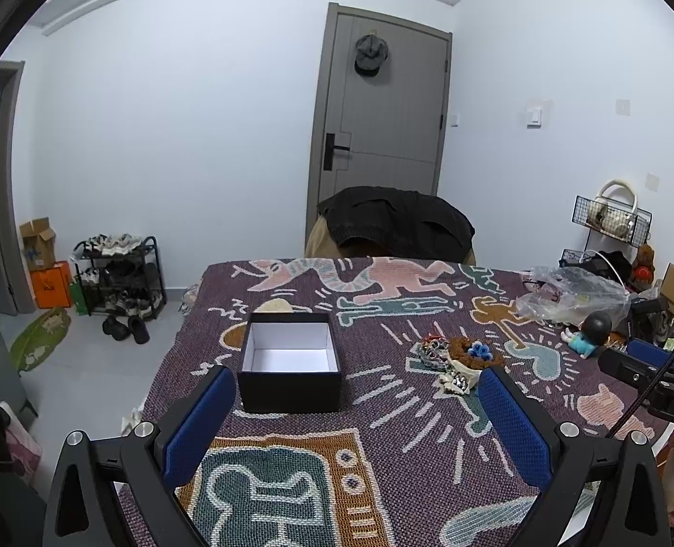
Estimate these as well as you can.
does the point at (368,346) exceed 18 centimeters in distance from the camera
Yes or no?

yes

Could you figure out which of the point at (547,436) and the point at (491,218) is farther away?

point at (491,218)

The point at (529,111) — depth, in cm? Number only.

97.9

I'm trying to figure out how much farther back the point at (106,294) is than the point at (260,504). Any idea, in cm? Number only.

134.6

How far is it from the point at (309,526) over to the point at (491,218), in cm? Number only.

153.1

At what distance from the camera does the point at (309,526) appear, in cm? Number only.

16.6

